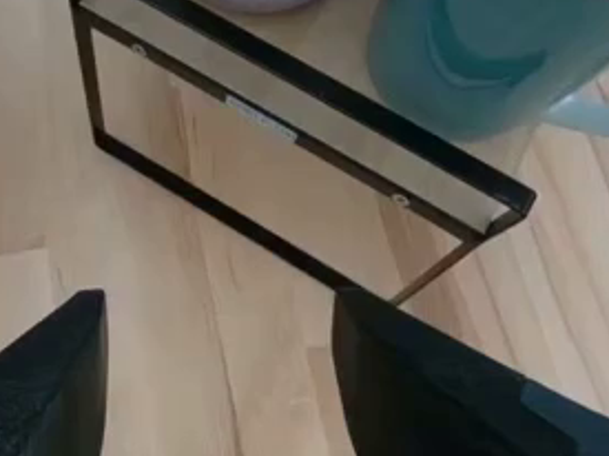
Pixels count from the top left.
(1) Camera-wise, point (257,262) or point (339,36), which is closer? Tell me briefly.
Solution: Point (339,36) is closest.
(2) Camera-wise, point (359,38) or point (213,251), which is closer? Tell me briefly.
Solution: Point (359,38) is closest.
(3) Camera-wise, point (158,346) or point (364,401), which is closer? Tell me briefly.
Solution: Point (364,401) is closest.
